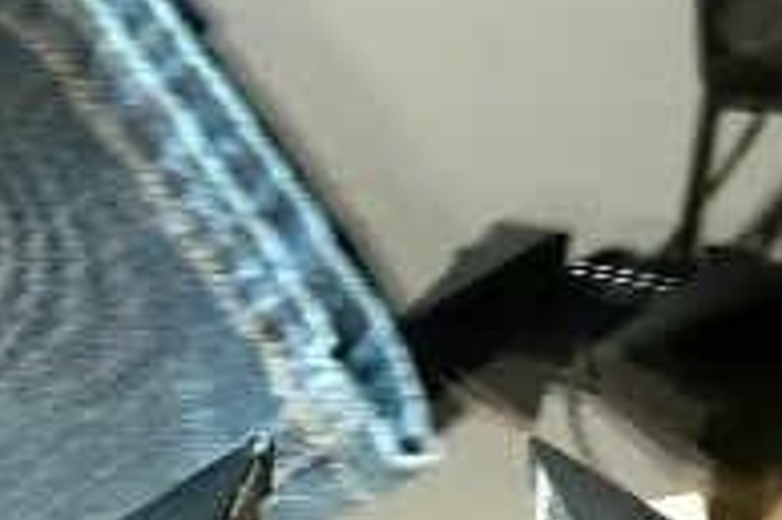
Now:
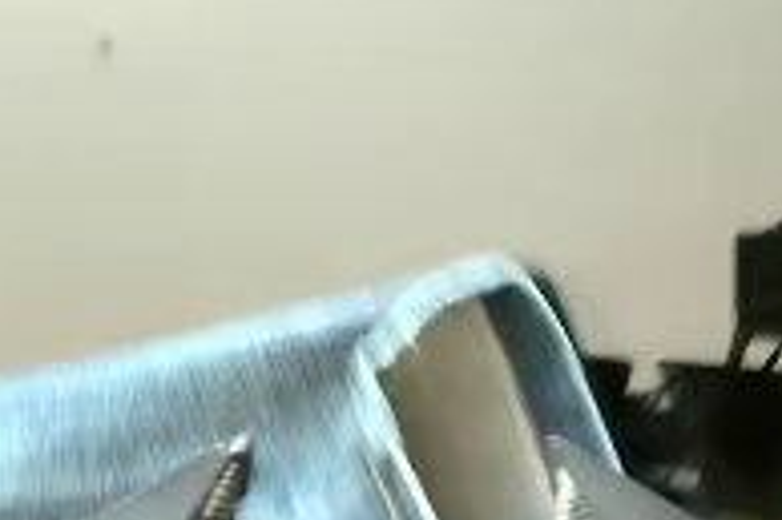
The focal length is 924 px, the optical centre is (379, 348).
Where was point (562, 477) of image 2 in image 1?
on the gripper
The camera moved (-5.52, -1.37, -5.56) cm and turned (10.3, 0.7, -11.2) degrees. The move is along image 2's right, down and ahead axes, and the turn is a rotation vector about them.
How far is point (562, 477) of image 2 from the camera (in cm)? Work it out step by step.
Same point in image 1: it moves with the camera, so can't triangulate
Estimated depth: about 15.3 cm
